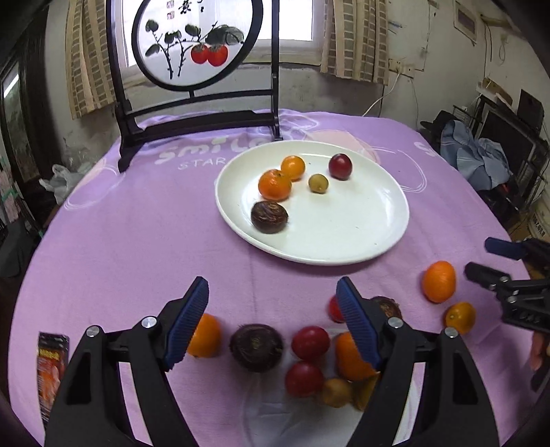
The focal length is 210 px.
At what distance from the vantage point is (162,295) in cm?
18.7

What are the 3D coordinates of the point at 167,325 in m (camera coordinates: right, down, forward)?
(-0.042, 0.040, 0.072)

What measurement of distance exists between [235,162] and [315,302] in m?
0.22

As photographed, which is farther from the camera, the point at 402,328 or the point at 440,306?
the point at 440,306

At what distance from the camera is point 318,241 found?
0.23m

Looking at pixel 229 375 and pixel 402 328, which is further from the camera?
pixel 229 375

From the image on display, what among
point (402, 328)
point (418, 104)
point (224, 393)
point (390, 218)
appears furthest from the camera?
point (418, 104)

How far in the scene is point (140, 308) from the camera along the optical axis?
175 millimetres

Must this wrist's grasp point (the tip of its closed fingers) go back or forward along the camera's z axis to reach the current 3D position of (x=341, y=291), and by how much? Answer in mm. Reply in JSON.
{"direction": "back", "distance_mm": 22}

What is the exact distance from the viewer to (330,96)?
91.5 cm

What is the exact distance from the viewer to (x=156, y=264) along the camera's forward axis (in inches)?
8.32

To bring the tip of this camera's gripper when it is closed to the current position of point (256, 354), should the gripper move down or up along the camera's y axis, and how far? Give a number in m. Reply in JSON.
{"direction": "down", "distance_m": 0.063}

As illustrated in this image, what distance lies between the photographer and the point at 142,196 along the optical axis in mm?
293

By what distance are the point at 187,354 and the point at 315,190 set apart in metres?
0.25

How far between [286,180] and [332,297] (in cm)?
15.3

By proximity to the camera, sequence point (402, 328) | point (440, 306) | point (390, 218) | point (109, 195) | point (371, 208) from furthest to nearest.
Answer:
point (109, 195) → point (371, 208) → point (390, 218) → point (440, 306) → point (402, 328)

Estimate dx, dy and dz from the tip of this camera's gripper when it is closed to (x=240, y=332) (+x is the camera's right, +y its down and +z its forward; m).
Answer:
(-0.025, 0.050, 0.022)

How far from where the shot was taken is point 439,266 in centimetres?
17.2

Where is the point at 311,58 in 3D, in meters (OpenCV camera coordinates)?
(0.189, -0.793, 0.755)

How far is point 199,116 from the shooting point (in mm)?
390

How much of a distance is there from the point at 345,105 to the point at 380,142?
71.9 cm

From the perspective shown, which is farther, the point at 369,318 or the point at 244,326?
the point at 244,326

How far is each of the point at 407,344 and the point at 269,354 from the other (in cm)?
11.2

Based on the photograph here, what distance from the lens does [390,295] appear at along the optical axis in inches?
7.42

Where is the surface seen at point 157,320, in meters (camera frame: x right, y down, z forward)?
(-0.046, 0.038, 0.071)

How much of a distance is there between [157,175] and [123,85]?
0.94 metres

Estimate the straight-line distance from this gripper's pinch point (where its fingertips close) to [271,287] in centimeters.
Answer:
7.2
